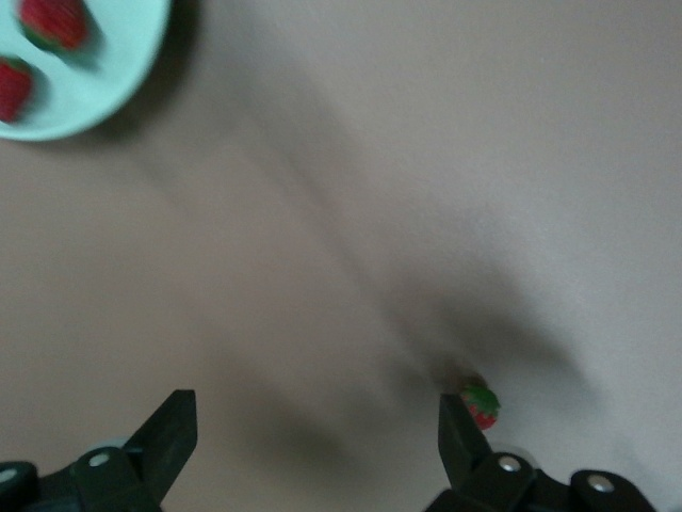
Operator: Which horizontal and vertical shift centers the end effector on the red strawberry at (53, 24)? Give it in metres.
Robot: 0.144 meters to the left and 0.182 meters up.
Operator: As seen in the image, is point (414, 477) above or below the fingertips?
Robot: In the image, point (414, 477) is below the fingertips.
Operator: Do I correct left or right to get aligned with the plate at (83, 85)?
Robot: Confirmed: left.
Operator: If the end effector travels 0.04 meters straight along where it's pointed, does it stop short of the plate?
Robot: yep
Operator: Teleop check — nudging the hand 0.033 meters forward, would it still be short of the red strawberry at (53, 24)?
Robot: yep
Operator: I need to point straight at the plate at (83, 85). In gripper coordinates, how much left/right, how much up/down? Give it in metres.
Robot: It's 0.146 meters to the left and 0.159 meters up in the gripper's frame.
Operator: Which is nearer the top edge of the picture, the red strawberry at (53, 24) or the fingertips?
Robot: The red strawberry at (53, 24) is closer to the top edge than the fingertips.
